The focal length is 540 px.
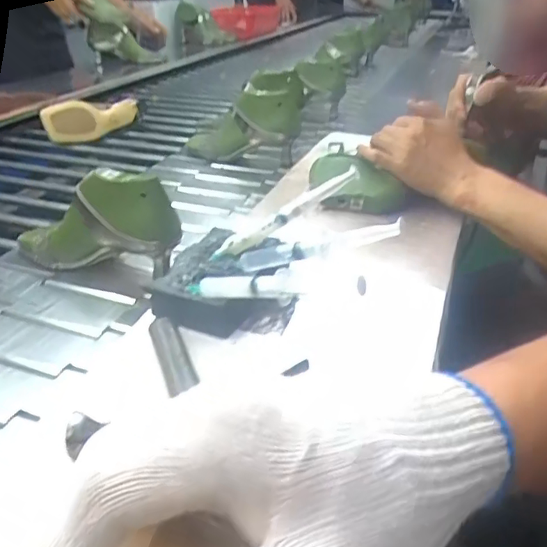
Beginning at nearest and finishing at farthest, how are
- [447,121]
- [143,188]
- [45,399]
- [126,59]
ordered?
[45,399] → [143,188] → [447,121] → [126,59]

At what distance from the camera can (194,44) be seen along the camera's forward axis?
2386mm

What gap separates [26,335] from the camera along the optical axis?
56.2cm

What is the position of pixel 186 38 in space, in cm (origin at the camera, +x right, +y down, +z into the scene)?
(-37.9, -102.0, 236.5)

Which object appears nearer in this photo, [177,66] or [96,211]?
[96,211]

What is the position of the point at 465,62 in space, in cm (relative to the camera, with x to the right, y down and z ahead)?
(68.8, -75.5, 194.7)

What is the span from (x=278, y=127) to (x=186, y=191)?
22.6 cm

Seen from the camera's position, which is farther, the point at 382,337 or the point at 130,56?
the point at 130,56

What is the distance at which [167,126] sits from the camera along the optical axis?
134.1 centimetres

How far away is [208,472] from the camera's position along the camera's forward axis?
0.559 feet

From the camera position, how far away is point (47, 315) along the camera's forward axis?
590mm

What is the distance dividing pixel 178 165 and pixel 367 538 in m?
0.918

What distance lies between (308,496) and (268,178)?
80.3 cm

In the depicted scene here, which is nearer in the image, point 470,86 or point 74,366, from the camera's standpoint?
point 74,366

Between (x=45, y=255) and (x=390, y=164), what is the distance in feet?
1.436

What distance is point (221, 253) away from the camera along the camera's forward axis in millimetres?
518

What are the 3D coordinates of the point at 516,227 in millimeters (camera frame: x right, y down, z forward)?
(273, -51, 611)

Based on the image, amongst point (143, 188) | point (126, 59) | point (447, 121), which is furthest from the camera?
point (126, 59)

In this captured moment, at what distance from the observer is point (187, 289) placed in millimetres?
465

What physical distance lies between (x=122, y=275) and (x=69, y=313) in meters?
0.097

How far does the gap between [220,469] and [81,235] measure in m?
0.504

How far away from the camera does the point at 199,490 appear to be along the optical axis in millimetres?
170

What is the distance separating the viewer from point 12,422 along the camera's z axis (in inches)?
17.88
